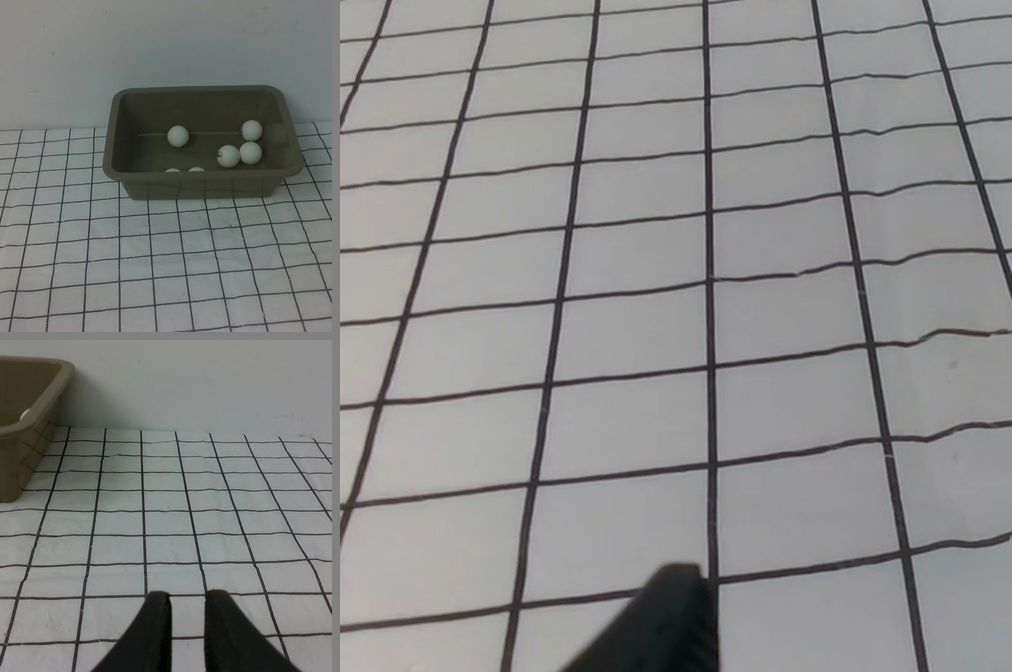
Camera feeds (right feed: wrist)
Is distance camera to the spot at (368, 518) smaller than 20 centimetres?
no
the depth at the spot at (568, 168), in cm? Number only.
44
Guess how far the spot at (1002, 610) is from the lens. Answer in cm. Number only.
27
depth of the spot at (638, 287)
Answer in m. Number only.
0.39
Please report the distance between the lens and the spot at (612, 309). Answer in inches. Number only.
15
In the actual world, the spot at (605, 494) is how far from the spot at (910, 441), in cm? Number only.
8
